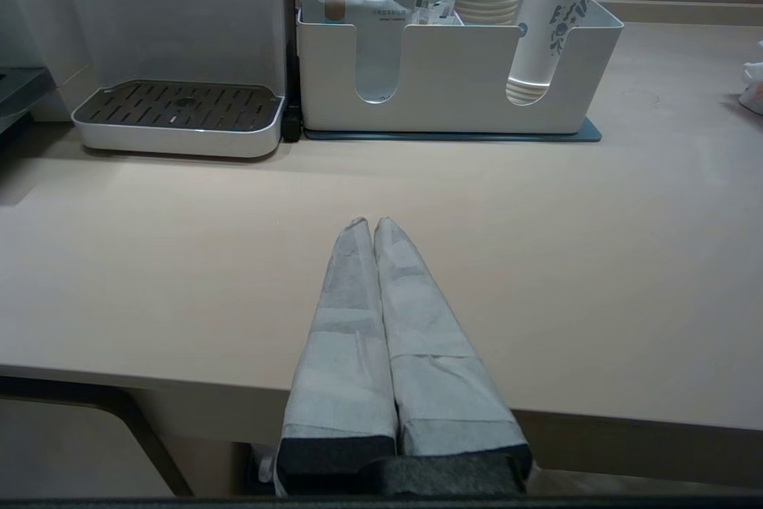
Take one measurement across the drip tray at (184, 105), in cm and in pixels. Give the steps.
Actual size ≈ 18.4 cm
Edge pixels: (88, 100), (275, 110)
Size in pixels = √((275 - 88)² + (110 - 100)²) = 187 px
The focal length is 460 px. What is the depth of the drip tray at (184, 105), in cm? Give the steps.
Depth = focal length × actual size / size in pixels = 460 × 18.4 / 187 = 45.3 cm
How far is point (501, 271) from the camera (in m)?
0.327
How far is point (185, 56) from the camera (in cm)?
45.7
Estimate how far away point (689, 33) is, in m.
0.686
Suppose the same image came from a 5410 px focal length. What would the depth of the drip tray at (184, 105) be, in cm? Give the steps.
Depth = focal length × actual size / size in pixels = 5410 × 18.4 / 187 = 532.3 cm
